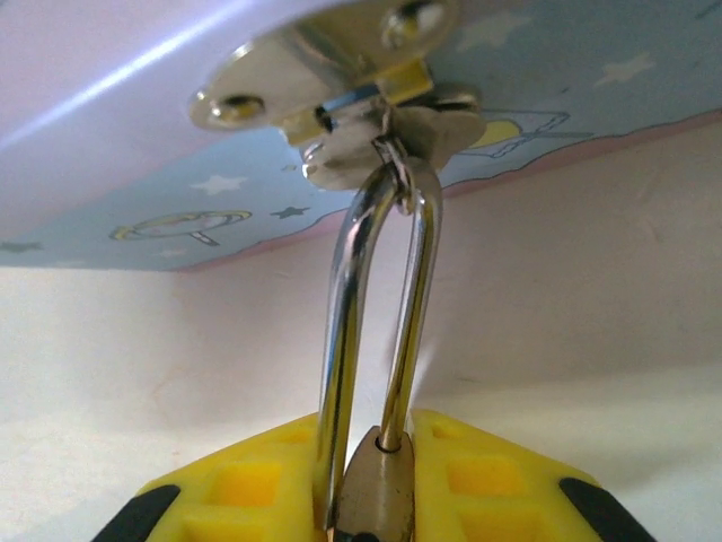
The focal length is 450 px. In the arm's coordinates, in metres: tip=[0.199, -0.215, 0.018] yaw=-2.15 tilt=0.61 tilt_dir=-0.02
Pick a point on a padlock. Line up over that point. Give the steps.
Padlock: pixel (382, 480)
Spot straight below the gripper: (369, 435)
Error right in the image ≈ 0.009 m
Error up in the image ≈ -0.001 m
Image right, in the arm's axes = (cos(yaw), sin(yaw)) = (cos(-2.15), sin(-2.15)) = (-0.547, -0.837)
Image up, in the arm's axes = (-sin(yaw), cos(yaw)) = (0.837, -0.547)
Move = error right × image right + error up × image up = 0.009 × (-0.547, -0.837) + (-0.001) × (0.837, -0.547) = (-0.006, -0.007) m
Target = tip + move = (0.199, -0.215) + (-0.006, -0.007) = (0.193, -0.222) m
Length of the move = √((-0.006)² + (-0.007)²) = 0.009 m
Lined up already (within 0.02 m)? 0.009 < 0.02, so yes
